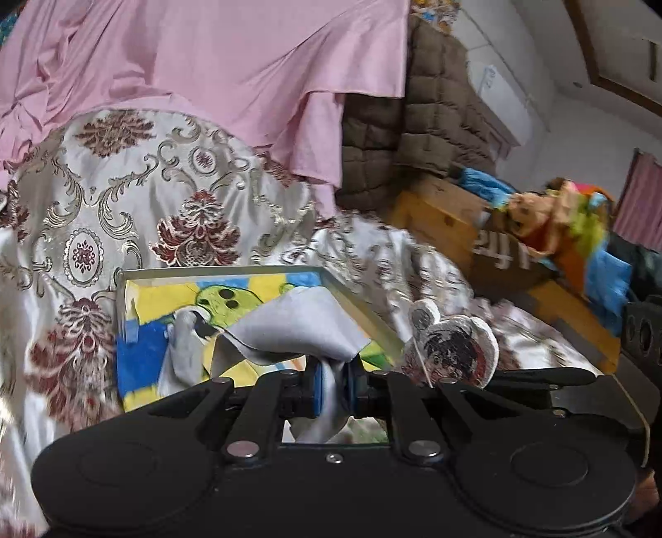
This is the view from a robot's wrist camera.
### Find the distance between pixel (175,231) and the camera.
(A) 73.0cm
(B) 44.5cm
B

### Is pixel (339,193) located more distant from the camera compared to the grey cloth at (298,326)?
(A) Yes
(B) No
A

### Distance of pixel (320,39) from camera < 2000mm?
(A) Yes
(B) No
A

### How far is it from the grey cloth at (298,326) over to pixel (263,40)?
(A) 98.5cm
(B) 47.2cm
A

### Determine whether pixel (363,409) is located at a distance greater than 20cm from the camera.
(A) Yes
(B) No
B

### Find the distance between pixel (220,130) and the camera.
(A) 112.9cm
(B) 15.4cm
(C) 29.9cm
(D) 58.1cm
D

